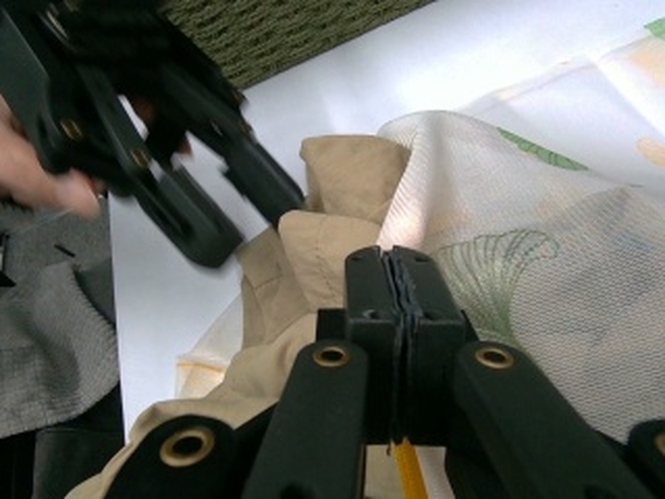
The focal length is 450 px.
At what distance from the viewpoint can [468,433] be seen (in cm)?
6.6

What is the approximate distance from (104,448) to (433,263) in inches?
15.47

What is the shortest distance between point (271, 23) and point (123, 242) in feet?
0.632

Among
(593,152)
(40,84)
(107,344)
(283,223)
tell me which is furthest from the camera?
(107,344)

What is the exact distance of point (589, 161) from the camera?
26.6cm

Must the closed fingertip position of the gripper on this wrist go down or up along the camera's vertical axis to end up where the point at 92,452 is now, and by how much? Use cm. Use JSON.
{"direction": "down", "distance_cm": 16.2}

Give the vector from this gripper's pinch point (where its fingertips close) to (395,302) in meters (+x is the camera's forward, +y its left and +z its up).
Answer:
(-0.026, -0.001, -0.004)

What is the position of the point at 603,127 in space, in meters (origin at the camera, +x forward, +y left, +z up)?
(0.273, -0.167, 0.075)

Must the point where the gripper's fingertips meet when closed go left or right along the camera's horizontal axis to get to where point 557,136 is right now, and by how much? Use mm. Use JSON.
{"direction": "right", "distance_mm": 130}

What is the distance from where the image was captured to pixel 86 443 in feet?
1.231

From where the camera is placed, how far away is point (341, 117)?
333mm

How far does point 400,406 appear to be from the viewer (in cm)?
8.1

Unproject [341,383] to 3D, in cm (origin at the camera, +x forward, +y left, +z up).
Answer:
(6.5, -0.1, -1.9)

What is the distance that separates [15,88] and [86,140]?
0.035 meters

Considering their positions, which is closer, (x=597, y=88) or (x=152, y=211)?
(x=152, y=211)

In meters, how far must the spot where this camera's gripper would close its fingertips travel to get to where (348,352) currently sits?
0.042

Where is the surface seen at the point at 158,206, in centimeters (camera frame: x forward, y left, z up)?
(17.2, 6.6, 1.6)

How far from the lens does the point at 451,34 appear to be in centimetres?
34.4

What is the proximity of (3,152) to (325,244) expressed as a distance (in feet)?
0.502

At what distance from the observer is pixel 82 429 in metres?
0.378

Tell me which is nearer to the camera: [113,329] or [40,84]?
[40,84]

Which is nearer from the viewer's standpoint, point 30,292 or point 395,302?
point 395,302

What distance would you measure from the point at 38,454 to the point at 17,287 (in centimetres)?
21.0

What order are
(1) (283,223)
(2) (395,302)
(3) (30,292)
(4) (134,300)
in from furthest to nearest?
(3) (30,292)
(4) (134,300)
(1) (283,223)
(2) (395,302)

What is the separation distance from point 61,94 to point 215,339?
0.154 m

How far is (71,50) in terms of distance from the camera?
16.9 centimetres

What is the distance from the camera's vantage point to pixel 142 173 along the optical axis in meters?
0.164
